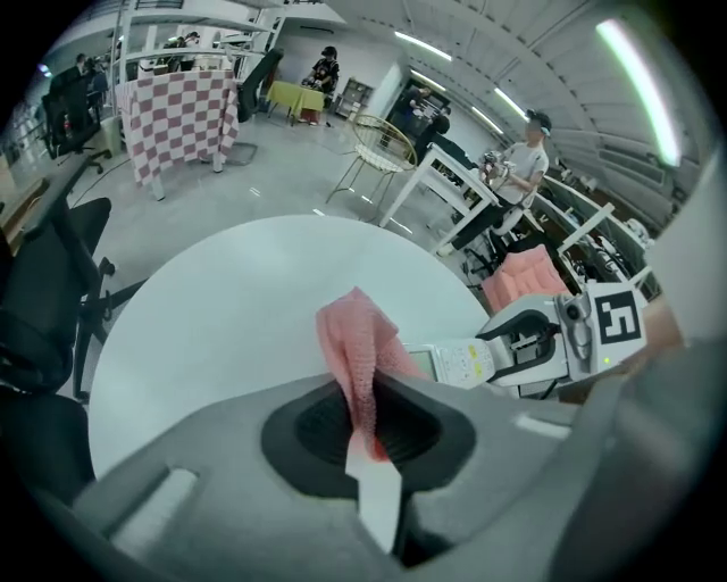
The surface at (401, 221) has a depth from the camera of 166.3 centimeters.
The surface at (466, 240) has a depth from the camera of 158.6 centimeters.
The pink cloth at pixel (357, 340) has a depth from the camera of 9.5 centimeters.
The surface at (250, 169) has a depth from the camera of 111.1 centimeters.
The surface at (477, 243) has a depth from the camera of 222.2 centimeters.
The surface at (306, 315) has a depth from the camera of 14.0 centimeters.
